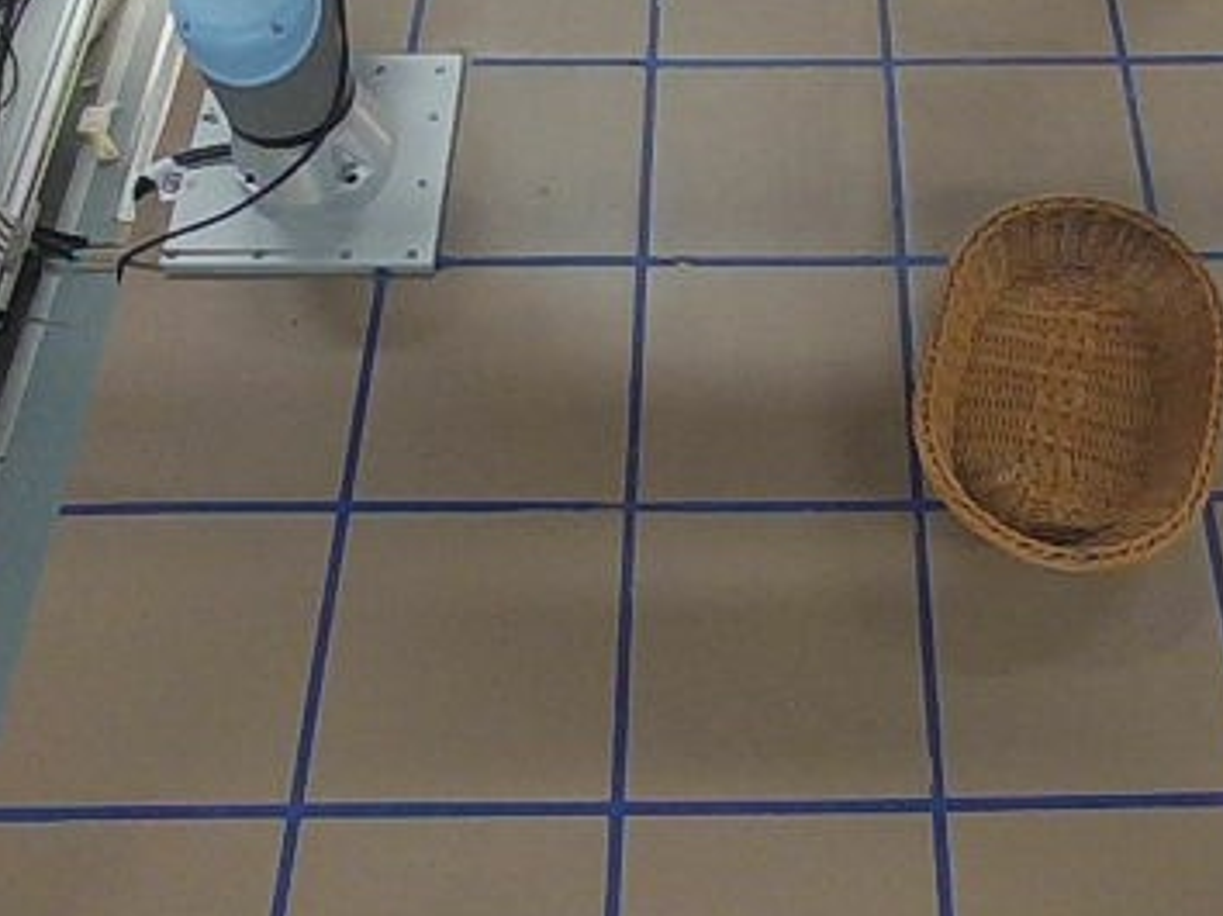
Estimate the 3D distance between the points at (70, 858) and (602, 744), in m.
0.39
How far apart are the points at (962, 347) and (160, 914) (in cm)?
74.9
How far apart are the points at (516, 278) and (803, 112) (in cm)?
32.9
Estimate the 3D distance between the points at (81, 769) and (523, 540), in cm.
36.4
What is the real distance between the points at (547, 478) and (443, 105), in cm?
41.2
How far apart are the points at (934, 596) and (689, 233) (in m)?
0.41
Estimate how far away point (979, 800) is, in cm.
94.9
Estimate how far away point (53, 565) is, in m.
1.04
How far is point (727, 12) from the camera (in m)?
1.33
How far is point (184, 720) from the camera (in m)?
0.98
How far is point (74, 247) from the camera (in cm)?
215.3
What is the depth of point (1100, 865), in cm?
92.6
